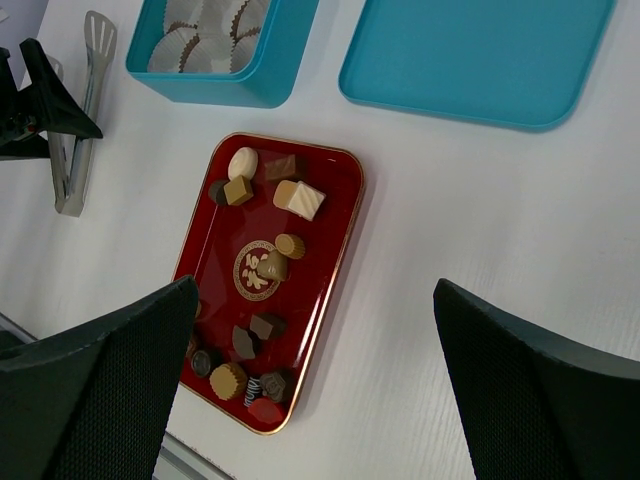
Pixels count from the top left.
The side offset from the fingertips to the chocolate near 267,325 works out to 4.1 cm to the left.
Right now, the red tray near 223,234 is 25.2 cm from the gripper tips.
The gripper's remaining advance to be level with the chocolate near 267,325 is 6.9 cm.
